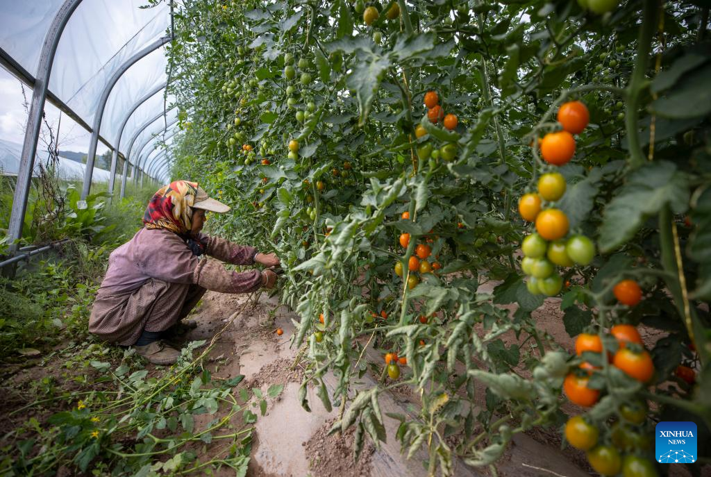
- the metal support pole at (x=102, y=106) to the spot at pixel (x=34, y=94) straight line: 6.2 feet
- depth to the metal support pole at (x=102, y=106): 14.2 feet
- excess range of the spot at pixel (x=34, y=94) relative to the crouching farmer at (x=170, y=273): 2.0 feet
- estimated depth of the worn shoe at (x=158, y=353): 6.7 feet
